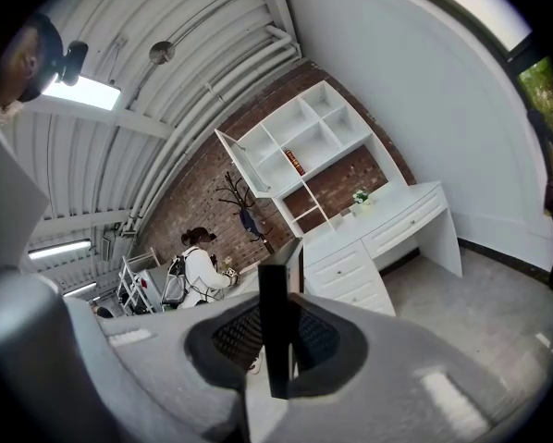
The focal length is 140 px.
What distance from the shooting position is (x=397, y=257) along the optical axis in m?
1.165

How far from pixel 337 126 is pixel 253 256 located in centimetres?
170.7

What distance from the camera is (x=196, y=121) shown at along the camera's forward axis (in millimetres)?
1377

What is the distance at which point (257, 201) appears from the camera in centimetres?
158.8

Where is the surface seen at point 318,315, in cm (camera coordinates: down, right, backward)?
(5.2, 2.3, -6.7)

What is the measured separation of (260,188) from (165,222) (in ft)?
7.331

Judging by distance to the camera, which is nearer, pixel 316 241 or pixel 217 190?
pixel 316 241

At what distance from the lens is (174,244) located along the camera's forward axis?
2145 mm

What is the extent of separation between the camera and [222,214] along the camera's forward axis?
1.747m

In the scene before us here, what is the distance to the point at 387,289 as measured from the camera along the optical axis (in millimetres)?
1043

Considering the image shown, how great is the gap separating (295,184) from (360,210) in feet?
2.030

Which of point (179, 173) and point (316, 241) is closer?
point (316, 241)

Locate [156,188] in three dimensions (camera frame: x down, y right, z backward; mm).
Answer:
(-542, -1903, -1806)

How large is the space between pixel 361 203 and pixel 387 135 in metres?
0.861

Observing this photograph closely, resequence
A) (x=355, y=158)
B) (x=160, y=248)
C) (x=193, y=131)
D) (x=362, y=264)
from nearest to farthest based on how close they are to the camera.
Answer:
(x=362, y=264)
(x=355, y=158)
(x=193, y=131)
(x=160, y=248)

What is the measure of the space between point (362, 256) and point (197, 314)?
852 mm

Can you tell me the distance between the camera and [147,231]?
7.991 ft

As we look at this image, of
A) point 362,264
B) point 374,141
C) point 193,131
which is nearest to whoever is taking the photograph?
point 362,264

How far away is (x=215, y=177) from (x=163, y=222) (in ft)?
4.907

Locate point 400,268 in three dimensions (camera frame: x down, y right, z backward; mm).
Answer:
(487, 1306, -1138)

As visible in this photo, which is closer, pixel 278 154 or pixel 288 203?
pixel 278 154

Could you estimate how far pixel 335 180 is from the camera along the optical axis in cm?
130.8

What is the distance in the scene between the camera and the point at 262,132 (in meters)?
1.247
